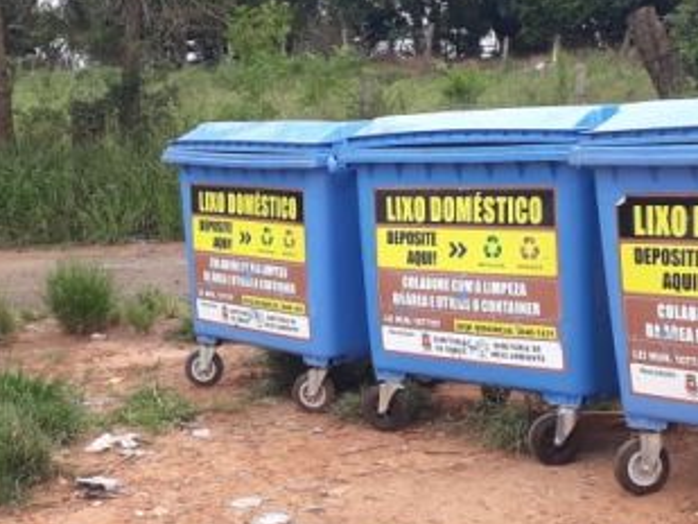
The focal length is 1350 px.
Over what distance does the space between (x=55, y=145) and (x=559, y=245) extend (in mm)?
10269

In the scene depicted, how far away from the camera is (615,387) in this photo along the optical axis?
4845 mm

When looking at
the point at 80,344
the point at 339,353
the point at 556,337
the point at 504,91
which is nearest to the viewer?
the point at 556,337

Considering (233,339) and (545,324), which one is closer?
(545,324)

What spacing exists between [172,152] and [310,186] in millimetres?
1000

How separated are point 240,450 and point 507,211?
144 cm

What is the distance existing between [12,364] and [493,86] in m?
14.2

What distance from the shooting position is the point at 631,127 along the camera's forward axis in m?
4.37

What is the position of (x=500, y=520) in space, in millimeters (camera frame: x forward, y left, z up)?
(4362, -491, -838)

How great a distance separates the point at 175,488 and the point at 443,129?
1.66 metres

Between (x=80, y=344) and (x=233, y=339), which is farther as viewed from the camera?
(x=80, y=344)

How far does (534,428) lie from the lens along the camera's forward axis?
16.2 ft

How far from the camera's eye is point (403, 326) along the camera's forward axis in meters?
5.31

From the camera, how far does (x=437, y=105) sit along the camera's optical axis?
17665mm

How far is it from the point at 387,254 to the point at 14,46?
35.6ft

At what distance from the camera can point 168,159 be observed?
6330 mm

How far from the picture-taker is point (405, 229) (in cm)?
525

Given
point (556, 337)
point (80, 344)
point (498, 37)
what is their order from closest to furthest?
1. point (556, 337)
2. point (80, 344)
3. point (498, 37)

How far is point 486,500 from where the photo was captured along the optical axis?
4557 mm

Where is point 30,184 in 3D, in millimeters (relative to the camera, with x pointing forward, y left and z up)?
(13271, 3123, 764)

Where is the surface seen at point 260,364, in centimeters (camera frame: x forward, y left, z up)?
(674, 44, -51)

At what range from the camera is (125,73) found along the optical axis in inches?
578

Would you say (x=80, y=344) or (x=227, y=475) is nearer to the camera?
(x=227, y=475)
